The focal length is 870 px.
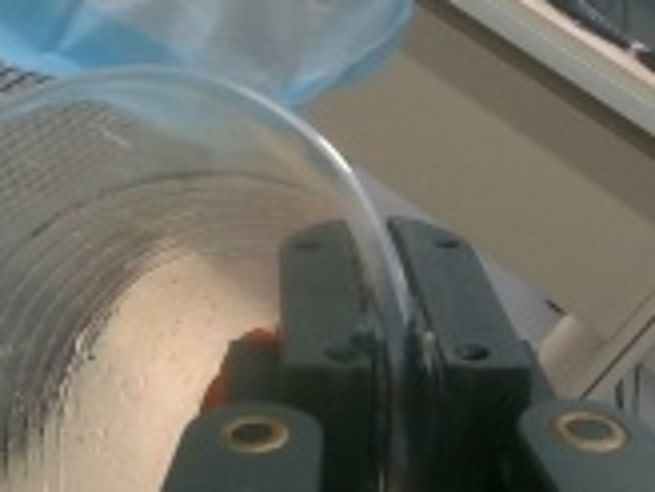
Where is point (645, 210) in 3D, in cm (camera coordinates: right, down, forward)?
(52.2, -6.0, 145.6)

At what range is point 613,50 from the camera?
4.842 ft

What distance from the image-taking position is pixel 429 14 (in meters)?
1.482

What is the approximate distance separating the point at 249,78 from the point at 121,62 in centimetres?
2.8

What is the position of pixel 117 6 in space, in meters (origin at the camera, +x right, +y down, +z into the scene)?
(-0.041, -0.047, 0.168)

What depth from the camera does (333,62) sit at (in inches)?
8.29

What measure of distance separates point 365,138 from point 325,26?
140.4cm

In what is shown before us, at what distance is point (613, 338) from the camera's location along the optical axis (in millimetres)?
1543

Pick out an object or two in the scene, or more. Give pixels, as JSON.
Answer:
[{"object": "clear glass bowl", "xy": [41, 354]}]

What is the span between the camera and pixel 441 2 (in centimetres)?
146.9

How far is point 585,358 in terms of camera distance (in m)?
1.627

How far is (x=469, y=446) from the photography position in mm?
79

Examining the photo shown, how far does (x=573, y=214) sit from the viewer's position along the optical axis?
1.501 metres
